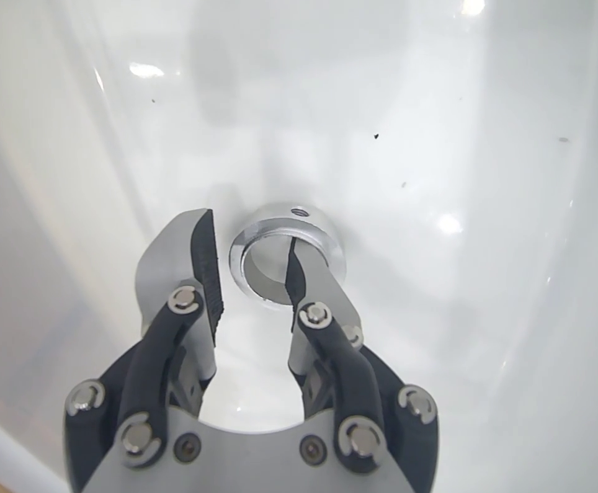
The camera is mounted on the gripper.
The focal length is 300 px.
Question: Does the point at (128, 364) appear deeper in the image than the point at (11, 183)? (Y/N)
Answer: N.

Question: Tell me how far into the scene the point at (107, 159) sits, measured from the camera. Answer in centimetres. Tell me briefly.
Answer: Looks like 11.6 cm.

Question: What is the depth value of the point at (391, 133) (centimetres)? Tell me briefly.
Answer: The depth is 10.9 cm.

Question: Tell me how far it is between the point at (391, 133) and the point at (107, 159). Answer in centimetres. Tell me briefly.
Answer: 11.6 cm or so.

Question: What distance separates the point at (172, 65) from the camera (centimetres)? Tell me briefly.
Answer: It's about 9.7 cm away.

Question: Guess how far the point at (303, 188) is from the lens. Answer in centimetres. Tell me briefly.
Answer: 12.0 cm or so.

